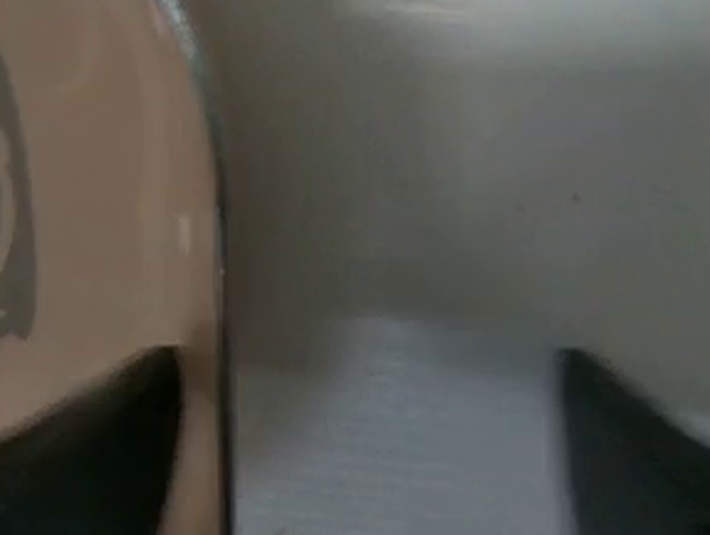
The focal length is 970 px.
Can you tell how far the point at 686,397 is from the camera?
146mm
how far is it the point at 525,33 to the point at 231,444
86mm
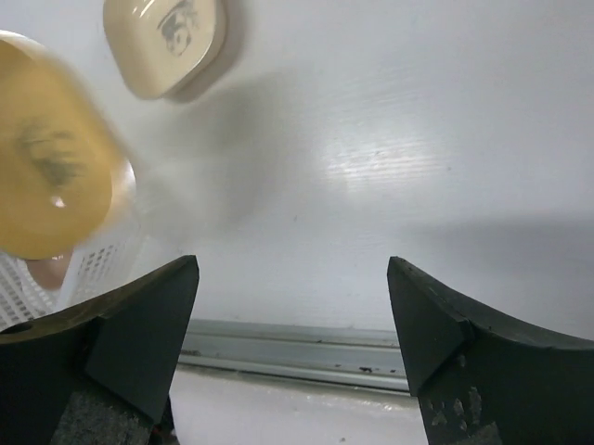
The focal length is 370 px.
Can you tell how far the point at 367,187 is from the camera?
316mm
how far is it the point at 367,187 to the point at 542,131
134mm
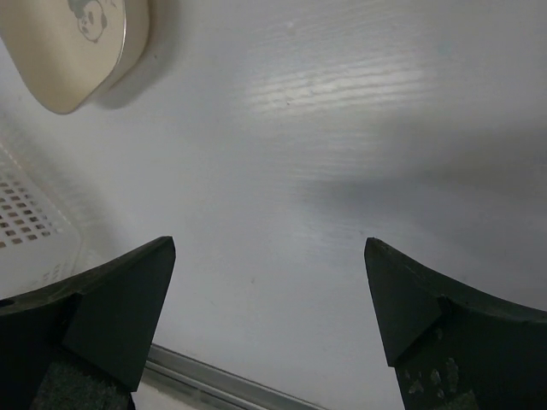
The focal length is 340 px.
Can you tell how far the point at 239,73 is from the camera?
206mm
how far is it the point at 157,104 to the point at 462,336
242mm
